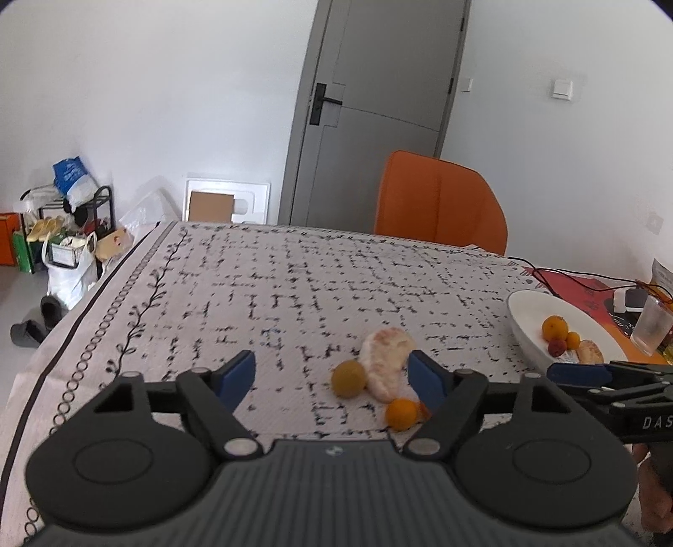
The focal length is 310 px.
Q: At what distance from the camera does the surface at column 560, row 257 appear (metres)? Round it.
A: Its depth is about 0.94 m.
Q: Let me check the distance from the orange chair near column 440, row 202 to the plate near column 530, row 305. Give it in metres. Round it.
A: Roughly 0.56 m in a straight line.
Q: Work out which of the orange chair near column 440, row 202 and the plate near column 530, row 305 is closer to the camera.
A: The nearer one is the plate.
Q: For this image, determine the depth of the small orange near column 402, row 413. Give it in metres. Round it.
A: It's 0.20 m away.
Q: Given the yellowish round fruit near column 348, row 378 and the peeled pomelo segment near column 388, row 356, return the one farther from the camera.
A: That's the peeled pomelo segment.
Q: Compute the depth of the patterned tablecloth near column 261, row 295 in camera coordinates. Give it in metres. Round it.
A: It's roughly 0.32 m from the lens.
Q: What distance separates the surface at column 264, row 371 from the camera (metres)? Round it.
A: I'd say 0.23 m.
